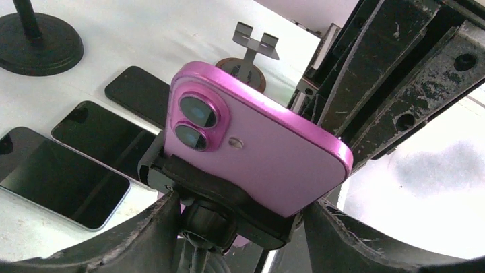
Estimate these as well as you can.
Query: How far does the arm still need to advance before the fingertips are even with the phone near [29, 165]? Answer in a sentence.
Result: The phone near [29, 165] is 11.7 centimetres ahead.
Query: is the gripper right of the phone near [29, 165]
Result: Yes.
Query: Could you tell me how far to the left or right the stand near [31, 40] is from the fingers? Tell me briefly.
Result: From here, 29.0 centimetres left.
Query: What forward distance along the approach axis separates the fingertips from the stand near [31, 40]? Answer in a sentence.
Result: I'd say 29.3 centimetres.
